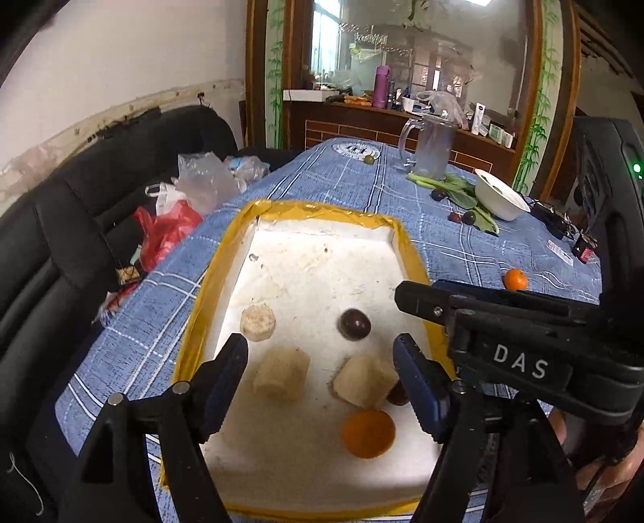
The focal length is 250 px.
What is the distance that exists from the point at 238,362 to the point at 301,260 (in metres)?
0.181

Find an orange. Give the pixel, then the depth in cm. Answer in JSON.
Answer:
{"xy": [367, 433], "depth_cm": 12.7}

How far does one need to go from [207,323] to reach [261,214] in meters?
0.153

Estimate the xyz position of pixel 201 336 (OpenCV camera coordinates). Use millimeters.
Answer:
(-88, 48, 164)

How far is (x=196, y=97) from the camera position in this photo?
3.030 feet

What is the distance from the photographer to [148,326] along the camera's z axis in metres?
0.183

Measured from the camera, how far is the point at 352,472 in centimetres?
12.6

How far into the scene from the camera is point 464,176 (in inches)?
21.25

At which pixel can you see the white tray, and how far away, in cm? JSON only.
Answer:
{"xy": [322, 274], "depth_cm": 26.4}

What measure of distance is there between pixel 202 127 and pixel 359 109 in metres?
0.743

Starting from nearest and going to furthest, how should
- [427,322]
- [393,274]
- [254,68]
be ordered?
[427,322] → [393,274] → [254,68]

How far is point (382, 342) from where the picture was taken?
0.207 metres

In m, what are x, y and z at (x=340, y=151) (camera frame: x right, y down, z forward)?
(0.049, -0.299, 0.565)

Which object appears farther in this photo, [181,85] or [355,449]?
[181,85]

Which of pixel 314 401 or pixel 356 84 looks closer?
pixel 314 401

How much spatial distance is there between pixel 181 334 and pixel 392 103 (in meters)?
1.280

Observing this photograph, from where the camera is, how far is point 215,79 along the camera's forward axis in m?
1.060

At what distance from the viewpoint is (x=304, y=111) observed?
42.82 inches

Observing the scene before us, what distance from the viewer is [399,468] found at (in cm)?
12.7
